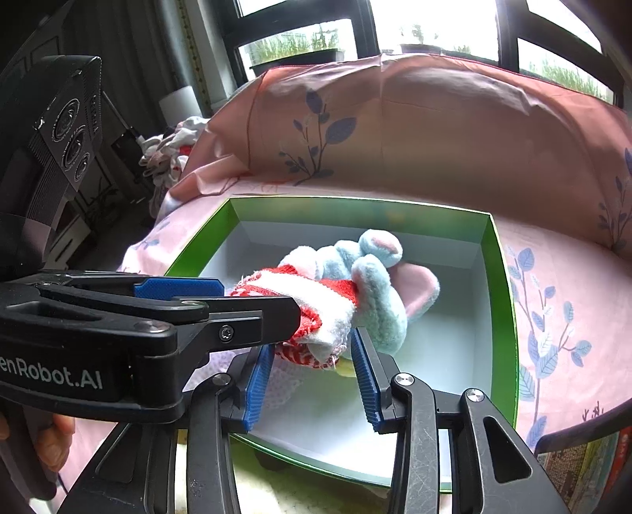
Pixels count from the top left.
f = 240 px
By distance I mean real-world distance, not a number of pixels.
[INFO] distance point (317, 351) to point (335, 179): 34.3 centimetres.
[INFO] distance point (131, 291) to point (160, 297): 1.7 centimetres.
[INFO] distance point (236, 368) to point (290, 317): 3.0 centimetres.
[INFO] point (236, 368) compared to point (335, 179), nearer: Point (236, 368).
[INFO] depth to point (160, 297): 10.9 centimetres.
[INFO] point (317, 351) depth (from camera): 10.8 centimetres.
